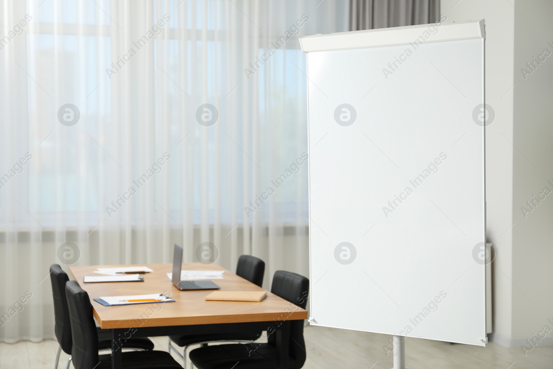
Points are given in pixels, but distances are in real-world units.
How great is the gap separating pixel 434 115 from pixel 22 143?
3793 mm

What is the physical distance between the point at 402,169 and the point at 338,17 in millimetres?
3591

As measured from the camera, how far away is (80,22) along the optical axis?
184 inches

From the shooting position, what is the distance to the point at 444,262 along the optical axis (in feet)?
6.64

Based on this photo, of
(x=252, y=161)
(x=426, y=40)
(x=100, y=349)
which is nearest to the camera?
(x=426, y=40)

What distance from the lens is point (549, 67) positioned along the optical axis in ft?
14.0

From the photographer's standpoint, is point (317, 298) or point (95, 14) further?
point (95, 14)

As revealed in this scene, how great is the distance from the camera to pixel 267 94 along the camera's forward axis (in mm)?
5094

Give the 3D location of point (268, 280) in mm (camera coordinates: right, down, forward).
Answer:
(-82, 937, 5121)

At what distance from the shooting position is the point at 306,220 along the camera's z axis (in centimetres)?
518

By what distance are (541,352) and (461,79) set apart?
300 cm

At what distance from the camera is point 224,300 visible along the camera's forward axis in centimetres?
268

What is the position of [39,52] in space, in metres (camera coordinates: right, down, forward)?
(-2.07, -1.15, 4.61)

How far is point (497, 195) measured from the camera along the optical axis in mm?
4391

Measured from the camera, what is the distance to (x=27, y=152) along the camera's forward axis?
4586 mm

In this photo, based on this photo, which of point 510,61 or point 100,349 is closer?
point 100,349

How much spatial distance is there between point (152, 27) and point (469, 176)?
12.0ft

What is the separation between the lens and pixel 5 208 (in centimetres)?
455

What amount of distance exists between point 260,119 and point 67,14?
1.95 metres

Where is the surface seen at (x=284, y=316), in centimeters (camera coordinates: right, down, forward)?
(4, 61, 243)

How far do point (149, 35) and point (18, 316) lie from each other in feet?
8.94

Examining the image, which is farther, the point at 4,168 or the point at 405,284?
the point at 4,168

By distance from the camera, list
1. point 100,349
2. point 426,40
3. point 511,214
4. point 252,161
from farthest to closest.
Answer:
point 252,161
point 511,214
point 100,349
point 426,40
